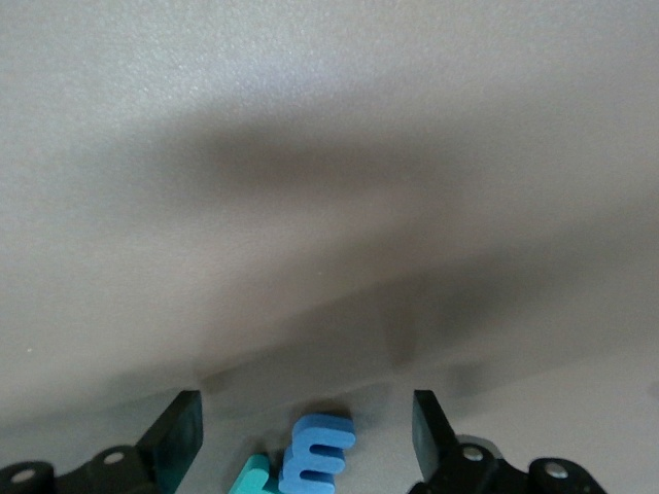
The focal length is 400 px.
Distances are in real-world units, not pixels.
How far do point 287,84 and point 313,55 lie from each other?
0.012 m

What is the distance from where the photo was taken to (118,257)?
0.132 metres

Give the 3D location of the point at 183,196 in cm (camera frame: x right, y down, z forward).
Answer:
(-4.8, -1.8, 12.8)

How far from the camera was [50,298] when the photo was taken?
134 millimetres

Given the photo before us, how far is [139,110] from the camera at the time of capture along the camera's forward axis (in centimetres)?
11.8

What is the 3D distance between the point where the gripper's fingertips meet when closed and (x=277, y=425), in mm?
15

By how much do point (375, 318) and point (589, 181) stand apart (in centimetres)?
9.1

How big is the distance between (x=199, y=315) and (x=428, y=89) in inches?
4.27

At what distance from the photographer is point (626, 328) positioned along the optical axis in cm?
16.4

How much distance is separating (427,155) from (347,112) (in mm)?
30

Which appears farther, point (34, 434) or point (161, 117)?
point (34, 434)

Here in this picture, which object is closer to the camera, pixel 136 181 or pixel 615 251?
pixel 136 181

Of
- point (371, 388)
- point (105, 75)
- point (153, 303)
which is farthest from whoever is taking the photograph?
point (371, 388)

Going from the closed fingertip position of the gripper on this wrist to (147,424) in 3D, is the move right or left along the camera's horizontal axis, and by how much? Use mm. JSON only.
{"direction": "left", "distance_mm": 61}

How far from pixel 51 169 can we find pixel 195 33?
0.060 meters

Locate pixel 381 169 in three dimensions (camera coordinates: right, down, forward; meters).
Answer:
(0.016, -0.027, 0.132)

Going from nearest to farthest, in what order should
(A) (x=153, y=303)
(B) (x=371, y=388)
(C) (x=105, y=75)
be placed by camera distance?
(C) (x=105, y=75) < (A) (x=153, y=303) < (B) (x=371, y=388)

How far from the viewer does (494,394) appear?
16.8cm

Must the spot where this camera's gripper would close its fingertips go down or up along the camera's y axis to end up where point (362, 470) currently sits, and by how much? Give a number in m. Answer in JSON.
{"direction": "down", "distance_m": 0.033}

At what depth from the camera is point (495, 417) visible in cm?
17.2

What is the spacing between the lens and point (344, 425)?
15.9 centimetres

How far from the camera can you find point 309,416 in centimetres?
15.9

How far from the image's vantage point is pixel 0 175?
120mm

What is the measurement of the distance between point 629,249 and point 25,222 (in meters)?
0.213

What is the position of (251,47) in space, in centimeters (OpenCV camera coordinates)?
(-2.4, -6.0, 11.6)

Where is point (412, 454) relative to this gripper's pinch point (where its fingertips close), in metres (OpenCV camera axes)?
(0.045, 0.026, 0.009)

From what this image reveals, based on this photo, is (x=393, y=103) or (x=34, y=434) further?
(x=34, y=434)
